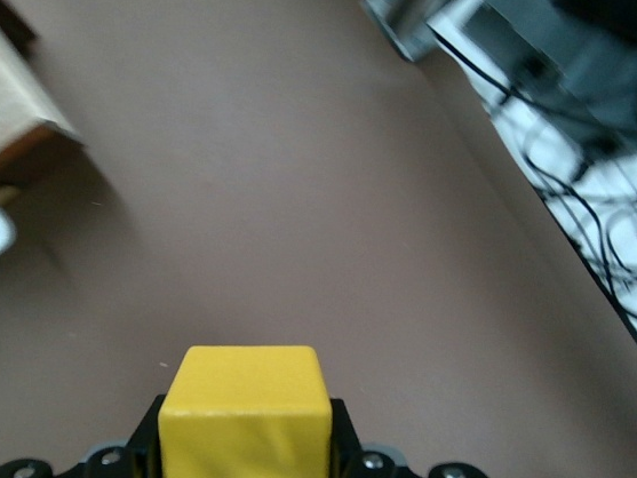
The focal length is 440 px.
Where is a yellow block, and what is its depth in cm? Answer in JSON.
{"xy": [246, 412], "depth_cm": 13.0}
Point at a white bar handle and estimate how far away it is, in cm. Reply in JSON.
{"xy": [1, 236], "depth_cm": 40.8}
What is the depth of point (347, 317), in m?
0.502
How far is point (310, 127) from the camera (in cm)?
49.4
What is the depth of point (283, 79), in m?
0.490
